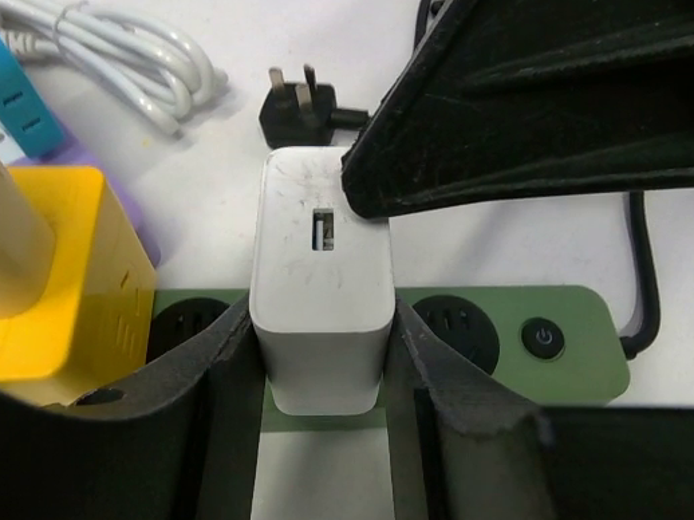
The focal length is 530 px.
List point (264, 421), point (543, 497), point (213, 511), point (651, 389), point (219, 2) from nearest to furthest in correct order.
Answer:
point (543, 497) < point (213, 511) < point (264, 421) < point (651, 389) < point (219, 2)

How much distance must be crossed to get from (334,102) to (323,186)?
0.483ft

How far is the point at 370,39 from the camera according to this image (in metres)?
0.319

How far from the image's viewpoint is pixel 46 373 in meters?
0.114

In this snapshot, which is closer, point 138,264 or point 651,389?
point 138,264

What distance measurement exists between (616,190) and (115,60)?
24.0 cm

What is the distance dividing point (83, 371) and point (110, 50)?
0.612 ft

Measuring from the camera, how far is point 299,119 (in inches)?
10.02

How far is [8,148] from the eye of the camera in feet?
0.666

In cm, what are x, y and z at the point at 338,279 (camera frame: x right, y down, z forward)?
(-0.2, 0.4, 11.5)

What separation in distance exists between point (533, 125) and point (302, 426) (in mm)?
140

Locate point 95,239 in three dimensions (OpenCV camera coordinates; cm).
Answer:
(-6.4, -0.5, 13.3)

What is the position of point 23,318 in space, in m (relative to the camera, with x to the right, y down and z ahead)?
(-0.073, 0.013, 0.118)

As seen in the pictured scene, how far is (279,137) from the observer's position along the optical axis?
0.843 ft

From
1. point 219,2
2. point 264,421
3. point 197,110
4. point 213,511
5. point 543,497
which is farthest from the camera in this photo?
point 219,2

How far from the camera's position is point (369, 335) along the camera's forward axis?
11.0 centimetres

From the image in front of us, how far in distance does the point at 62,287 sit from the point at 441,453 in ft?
0.333

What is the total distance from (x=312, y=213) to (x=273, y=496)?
0.114 meters

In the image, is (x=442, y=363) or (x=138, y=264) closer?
(x=442, y=363)

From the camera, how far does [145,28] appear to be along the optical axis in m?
0.242

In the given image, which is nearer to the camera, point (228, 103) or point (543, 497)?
point (543, 497)

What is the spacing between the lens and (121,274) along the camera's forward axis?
15.1 centimetres

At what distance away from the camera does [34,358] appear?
114 millimetres
